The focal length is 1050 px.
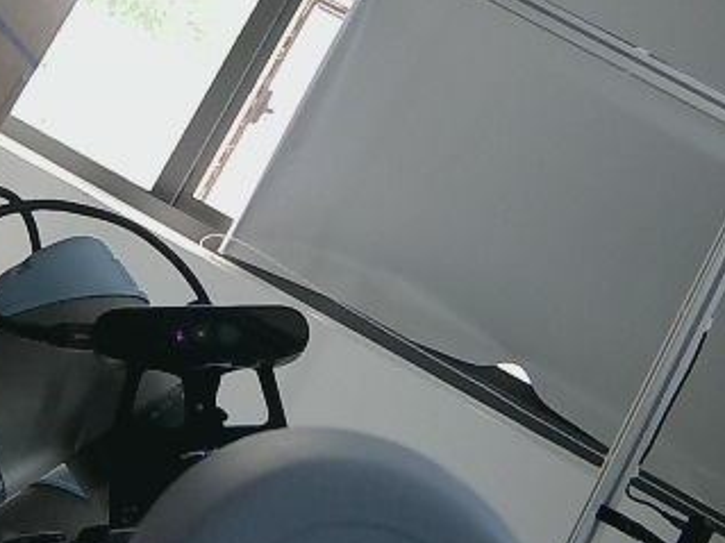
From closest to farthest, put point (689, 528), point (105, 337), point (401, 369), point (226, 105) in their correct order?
point (105, 337) → point (689, 528) → point (401, 369) → point (226, 105)

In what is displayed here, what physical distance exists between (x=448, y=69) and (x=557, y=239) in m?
0.505

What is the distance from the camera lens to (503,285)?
267.2 centimetres

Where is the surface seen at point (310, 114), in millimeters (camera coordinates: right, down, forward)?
(-131, -396, 2643)

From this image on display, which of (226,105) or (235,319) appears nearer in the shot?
(235,319)

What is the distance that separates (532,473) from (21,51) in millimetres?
1686

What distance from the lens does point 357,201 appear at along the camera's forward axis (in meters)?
2.647

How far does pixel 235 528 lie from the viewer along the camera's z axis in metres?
0.187

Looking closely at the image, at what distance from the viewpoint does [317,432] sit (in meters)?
0.202

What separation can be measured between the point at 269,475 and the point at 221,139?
103.95 inches

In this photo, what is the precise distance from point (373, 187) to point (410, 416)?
569mm

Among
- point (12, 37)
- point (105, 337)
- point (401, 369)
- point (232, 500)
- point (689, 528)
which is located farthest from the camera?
point (401, 369)

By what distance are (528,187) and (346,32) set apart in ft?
1.969

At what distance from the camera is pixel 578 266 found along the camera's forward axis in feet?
8.817

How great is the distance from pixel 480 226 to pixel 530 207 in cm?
13.3

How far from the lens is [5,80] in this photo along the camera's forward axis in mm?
1261

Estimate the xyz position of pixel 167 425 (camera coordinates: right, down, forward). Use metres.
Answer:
(-0.080, 0.063, 0.432)

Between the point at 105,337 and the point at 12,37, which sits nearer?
the point at 105,337

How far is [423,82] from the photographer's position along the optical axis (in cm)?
266.8

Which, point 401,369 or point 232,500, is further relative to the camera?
point 401,369

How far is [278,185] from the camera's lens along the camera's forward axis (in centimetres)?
263.0

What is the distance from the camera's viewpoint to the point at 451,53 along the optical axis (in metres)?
2.676

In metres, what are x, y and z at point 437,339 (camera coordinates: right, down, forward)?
(0.181, 0.165, 2.654)
